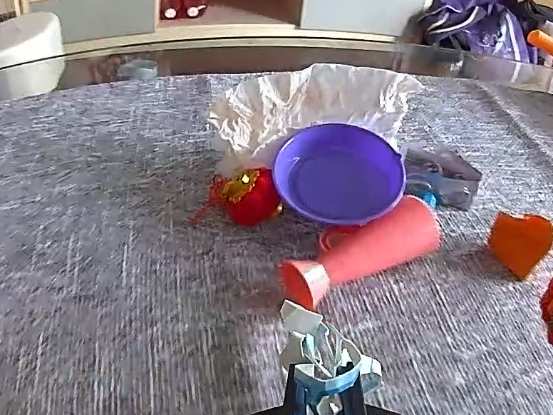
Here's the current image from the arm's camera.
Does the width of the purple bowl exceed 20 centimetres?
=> No
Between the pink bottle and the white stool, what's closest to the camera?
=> The pink bottle
